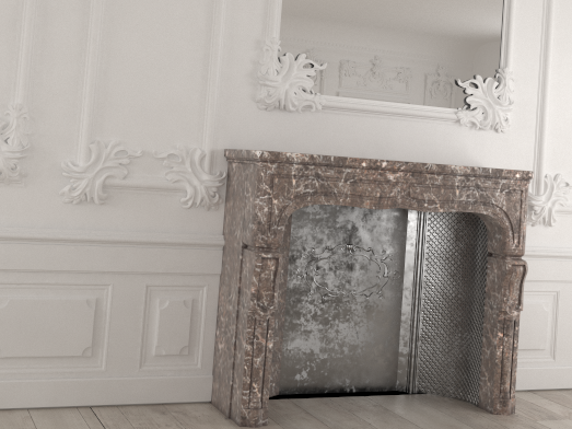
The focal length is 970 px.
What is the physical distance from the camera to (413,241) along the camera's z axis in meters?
5.33

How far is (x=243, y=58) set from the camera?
481cm

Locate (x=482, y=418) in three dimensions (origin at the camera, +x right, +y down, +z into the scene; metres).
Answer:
(0.98, 1.01, 4.88)

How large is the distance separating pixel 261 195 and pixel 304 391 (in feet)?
4.22

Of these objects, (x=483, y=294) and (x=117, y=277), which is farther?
(x=483, y=294)

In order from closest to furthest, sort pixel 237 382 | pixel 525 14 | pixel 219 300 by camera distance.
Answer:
pixel 237 382 < pixel 219 300 < pixel 525 14

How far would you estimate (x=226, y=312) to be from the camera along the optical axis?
4715 mm

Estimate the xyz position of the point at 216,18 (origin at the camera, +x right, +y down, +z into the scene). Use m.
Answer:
(-0.35, -0.97, 4.73)

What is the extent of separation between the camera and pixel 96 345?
15.3 feet

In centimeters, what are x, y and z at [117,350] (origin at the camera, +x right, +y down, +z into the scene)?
(-79, 63, 469)

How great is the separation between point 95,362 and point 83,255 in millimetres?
508

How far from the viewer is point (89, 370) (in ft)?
15.3

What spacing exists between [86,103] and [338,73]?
131 cm

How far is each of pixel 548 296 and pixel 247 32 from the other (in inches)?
91.8

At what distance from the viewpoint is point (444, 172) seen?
4.73 meters

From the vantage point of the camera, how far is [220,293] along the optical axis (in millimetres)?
4826

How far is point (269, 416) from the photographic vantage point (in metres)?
4.68

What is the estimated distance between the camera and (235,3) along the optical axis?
4.78 m

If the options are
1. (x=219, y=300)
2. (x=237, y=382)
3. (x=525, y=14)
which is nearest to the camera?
(x=237, y=382)

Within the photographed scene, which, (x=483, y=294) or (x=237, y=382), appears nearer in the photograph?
(x=237, y=382)

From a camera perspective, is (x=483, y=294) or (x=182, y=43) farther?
(x=483, y=294)

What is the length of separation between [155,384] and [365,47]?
2.00 m

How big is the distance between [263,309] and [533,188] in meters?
1.93
